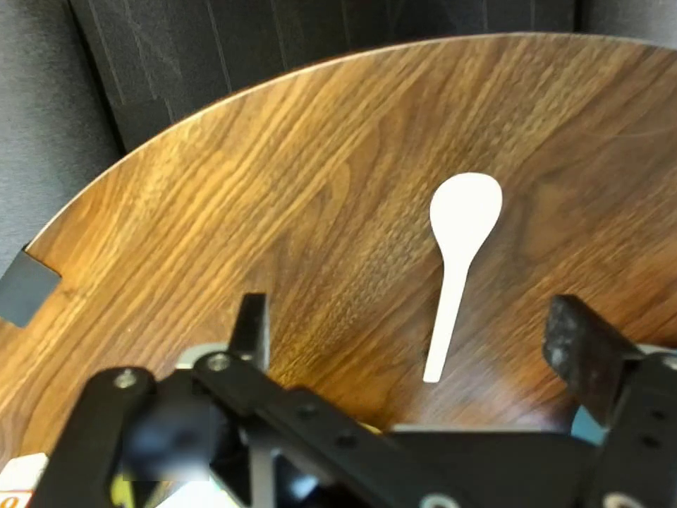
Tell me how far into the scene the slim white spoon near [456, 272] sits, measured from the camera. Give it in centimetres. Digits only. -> 30.8
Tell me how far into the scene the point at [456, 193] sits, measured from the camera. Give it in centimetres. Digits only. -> 28.7
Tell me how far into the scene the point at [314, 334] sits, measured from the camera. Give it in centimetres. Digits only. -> 33.2
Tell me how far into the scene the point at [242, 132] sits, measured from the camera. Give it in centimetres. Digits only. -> 27.7
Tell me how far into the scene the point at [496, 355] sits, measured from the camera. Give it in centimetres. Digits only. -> 34.4
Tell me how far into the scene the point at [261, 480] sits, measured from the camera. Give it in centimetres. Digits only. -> 9.6
